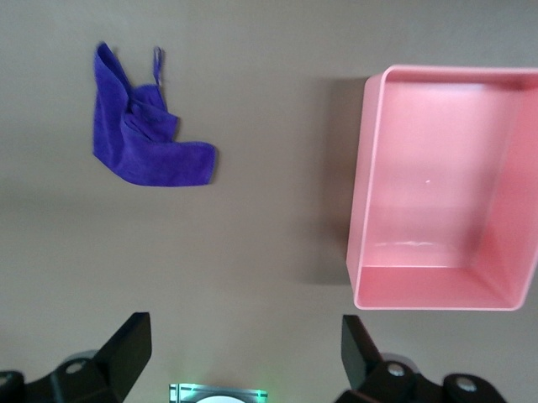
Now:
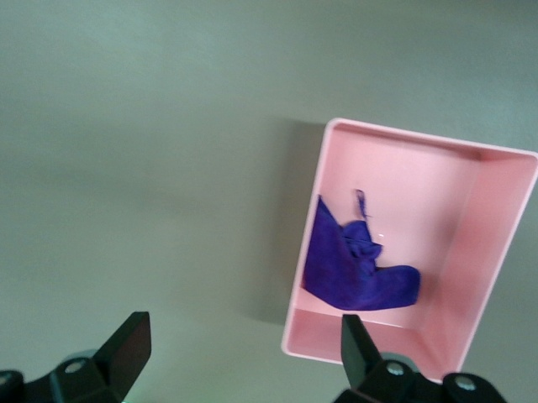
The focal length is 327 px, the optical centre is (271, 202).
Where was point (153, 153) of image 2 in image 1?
[191, 133]
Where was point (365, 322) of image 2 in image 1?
[419, 268]
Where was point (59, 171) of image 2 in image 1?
[95, 168]
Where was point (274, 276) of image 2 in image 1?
[327, 238]
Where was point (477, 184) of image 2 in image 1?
[520, 115]
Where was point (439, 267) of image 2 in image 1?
[486, 204]
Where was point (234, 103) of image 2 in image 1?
[269, 69]
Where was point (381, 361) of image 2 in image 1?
on the gripper
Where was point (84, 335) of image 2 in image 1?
hidden
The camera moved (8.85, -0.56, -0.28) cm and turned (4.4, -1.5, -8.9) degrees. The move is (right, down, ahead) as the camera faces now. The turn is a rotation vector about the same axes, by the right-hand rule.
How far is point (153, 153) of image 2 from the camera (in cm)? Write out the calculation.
Same point in image 1: (191, 133)
Lens distortion: small
Without the rotation = (191, 133) rotated by (-4.4, 1.5, 8.9) degrees = (211, 148)
Disparity in x = 211 - 153 = 58 px
Pixels from centre = 211 - 271 = -60 px
Depth = (focal length * move right - pixels from centre * move ahead) / disparity = (327 * 8.85 - (-60) * (-0.28)) / 58 = (2893.95 - 16.8) / 58 = 2877.15 / 58 = 49.6 cm
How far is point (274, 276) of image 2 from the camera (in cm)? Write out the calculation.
Same point in image 1: (327, 238)
Lens distortion: small
Without the rotation = (327, 238) rotated by (-4.4, 1.5, 8.9) degrees = (328, 273)
Disparity in x = 328 - 274 = 54 px
Pixels from centre = 328 - 271 = 57 px
Depth = (focal length * move right - pixels from centre * move ahead) / disparity = (327 * 8.85 - 57 * (-0.28)) / 54 = (2893.95 - (-15.96)) / 54 = 2909.91 / 54 = 53.9 cm
